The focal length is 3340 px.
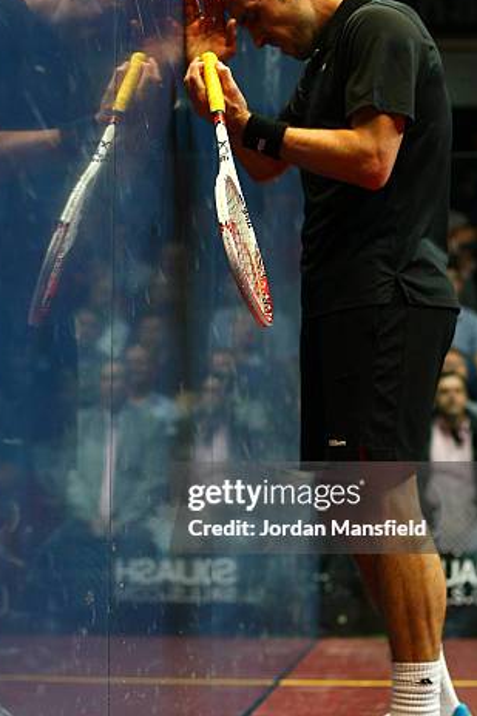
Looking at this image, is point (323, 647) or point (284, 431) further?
point (323, 647)

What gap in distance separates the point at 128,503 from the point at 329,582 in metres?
7.09

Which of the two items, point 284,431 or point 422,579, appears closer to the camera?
point 422,579

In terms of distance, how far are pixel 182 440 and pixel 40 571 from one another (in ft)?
5.78

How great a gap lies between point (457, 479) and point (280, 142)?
1.81m

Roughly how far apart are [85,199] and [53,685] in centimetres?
58

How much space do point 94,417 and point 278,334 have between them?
14.6 ft

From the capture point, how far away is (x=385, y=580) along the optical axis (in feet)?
17.1

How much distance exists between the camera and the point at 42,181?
359cm

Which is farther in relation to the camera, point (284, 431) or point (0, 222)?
point (284, 431)

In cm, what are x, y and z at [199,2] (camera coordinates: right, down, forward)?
(-6, -58, 546)

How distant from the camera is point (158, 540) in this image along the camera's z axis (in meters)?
4.94

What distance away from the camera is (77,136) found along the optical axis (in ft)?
12.6

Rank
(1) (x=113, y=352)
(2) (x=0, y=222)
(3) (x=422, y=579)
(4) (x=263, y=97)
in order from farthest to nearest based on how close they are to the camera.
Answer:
1. (4) (x=263, y=97)
2. (3) (x=422, y=579)
3. (1) (x=113, y=352)
4. (2) (x=0, y=222)

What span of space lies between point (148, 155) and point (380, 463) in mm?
699

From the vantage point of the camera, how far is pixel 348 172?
5.08 meters

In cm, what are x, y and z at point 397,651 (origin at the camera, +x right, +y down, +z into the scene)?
(25, 46, 523)

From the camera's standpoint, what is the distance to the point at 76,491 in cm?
388

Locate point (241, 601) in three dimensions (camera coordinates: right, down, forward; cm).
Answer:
(1, 55, 760)

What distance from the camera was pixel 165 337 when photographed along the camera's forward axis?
5.07 meters

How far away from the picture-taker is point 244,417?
286 inches

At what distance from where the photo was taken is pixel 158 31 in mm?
4806

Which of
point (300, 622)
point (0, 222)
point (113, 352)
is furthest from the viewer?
point (300, 622)
